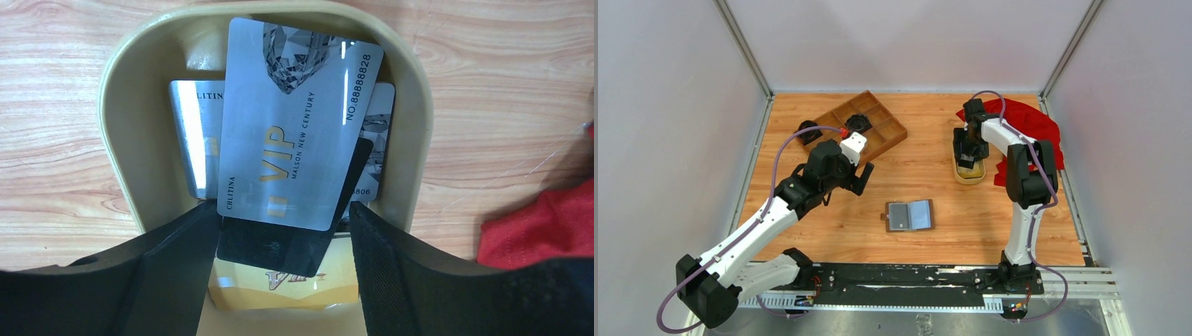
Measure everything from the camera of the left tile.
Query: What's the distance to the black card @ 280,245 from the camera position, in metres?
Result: Estimated at 0.136 m.
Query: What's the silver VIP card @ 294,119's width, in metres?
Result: roughly 0.049 m
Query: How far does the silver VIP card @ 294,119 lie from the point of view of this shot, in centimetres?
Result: It's roughly 10.5 cm from the lens.
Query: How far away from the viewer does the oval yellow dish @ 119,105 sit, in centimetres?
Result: Somewhere near 9.5 cm.
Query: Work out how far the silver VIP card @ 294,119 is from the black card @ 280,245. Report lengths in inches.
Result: Somewhere around 2.4 in.
